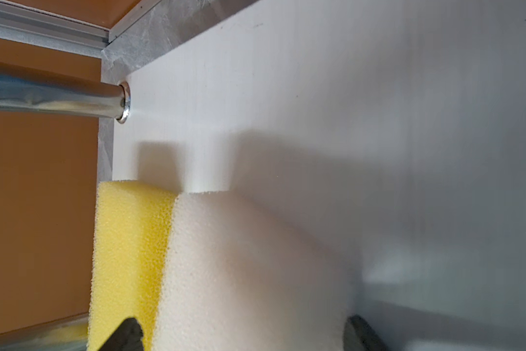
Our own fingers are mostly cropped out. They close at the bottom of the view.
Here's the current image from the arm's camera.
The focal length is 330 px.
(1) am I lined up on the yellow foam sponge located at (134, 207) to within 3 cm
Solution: No.
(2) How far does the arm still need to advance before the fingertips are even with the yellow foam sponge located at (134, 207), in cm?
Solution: Still 7.5 cm.
